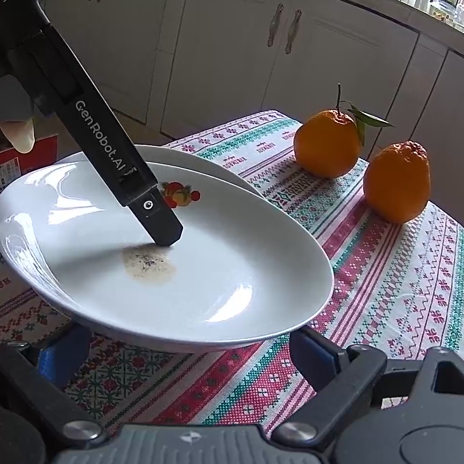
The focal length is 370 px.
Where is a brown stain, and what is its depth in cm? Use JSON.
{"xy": [147, 263], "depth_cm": 17.9}
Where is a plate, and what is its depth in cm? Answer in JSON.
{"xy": [239, 281], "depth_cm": 18.1}
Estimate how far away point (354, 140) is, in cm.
37.7
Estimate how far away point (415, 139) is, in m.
0.859
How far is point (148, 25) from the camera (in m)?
1.197
